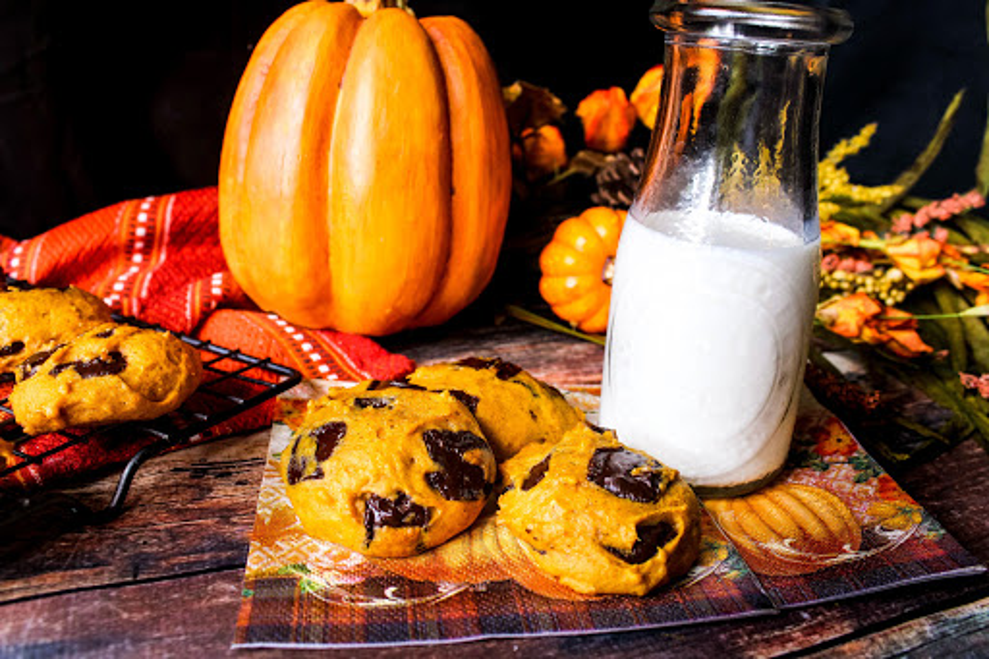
### How long is the chocolate chunk @ (626,474), as best you can tell in inches?
0.9 in

### How far back from the lens is the pumpkin cookie @ (389,470) in inches?
15.0 in

### From the image, estimate how long the stack of cookies @ (480,455) really is. (Unit: inches)
4.7 in

### Tell me the distance between the pumpkin cookie @ (389,470) and the autumn patterned napkin @ (512,596). (Unit: inches)
2.0 in

### I'm curious how wide the pumpkin cookie @ (389,470) is. (Unit: inches)
2.4 in

